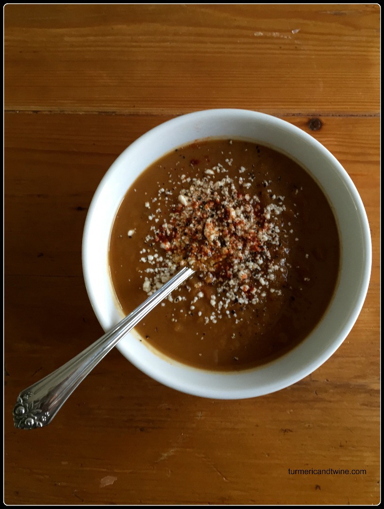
How wide is the white bowl from the gripper's point of view in cm? Just the number.
15.8
Ignore everything else; how wide is the bowl rim in cm? Just the number.
15.6
